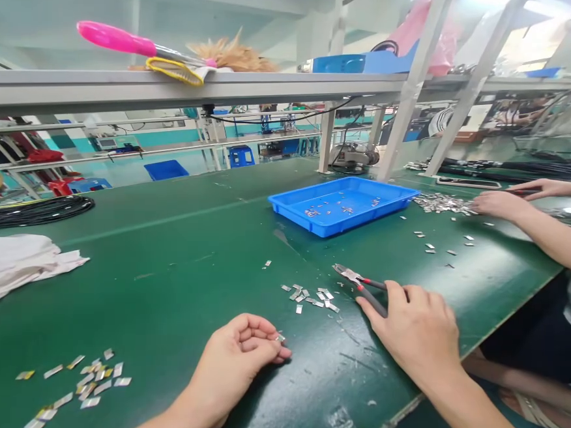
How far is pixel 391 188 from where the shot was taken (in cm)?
70.5

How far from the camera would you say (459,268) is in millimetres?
406

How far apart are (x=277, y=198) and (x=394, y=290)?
41.7cm

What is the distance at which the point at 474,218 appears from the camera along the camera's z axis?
0.577 meters

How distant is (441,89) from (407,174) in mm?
394

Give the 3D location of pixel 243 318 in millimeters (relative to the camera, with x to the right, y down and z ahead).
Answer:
(-55, 173, 247)

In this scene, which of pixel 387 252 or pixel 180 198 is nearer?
pixel 387 252

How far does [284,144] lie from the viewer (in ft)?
14.424

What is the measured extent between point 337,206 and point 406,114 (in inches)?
15.95

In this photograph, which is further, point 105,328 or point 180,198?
point 180,198

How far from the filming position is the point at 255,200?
72.0 centimetres

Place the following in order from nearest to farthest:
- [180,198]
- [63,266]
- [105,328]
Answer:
1. [105,328]
2. [63,266]
3. [180,198]

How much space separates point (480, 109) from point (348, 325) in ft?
7.072

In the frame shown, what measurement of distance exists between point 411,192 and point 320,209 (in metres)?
0.259

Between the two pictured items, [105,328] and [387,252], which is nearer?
[105,328]

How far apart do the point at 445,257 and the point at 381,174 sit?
47.0cm

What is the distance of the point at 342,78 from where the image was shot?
0.513 metres

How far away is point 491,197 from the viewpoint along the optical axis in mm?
532

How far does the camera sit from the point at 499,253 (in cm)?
45.1

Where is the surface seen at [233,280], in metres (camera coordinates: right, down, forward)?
(-0.100, 0.165, 0.366)

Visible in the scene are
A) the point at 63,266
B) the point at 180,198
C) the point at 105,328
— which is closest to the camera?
the point at 105,328

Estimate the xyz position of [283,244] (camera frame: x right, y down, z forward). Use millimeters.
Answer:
(-8, 95, 471)

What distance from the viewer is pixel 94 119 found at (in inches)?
82.96
